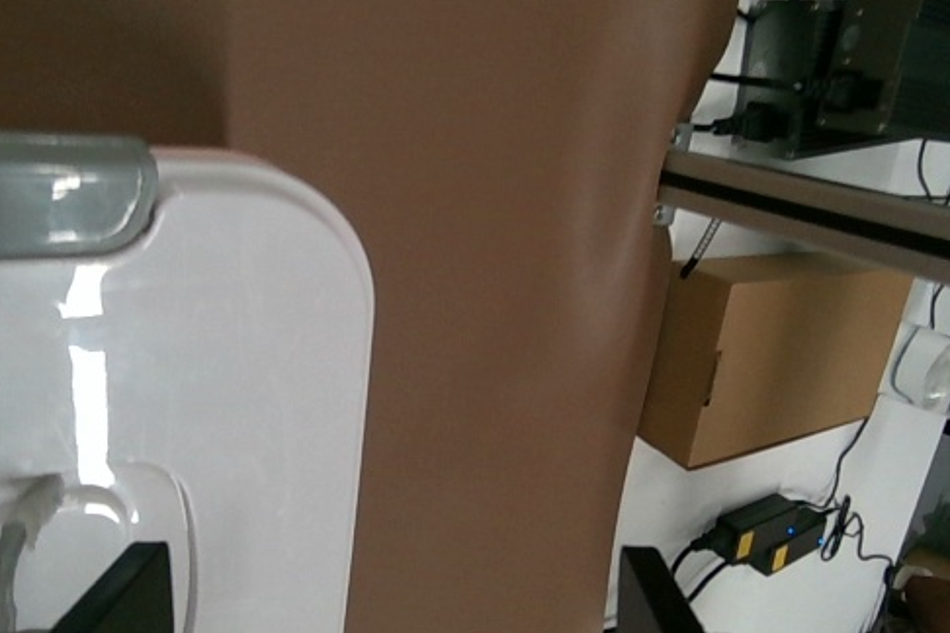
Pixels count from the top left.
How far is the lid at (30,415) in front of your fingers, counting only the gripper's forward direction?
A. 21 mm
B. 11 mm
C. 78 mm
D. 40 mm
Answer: C
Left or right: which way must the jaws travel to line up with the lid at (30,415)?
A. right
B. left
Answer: B
